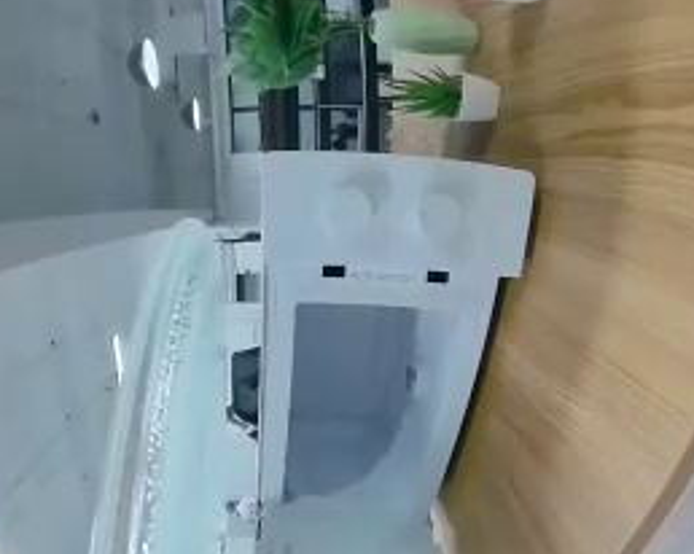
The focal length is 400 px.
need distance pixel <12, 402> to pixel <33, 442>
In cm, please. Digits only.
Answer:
52.3
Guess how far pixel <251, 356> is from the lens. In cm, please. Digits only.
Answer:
164.5
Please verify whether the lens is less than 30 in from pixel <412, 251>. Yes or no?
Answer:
Yes
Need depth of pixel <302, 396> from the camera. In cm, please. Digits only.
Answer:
70.9
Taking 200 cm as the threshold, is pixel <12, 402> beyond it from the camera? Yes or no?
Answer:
Yes
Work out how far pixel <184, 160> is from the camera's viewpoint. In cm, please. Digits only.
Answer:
584.3
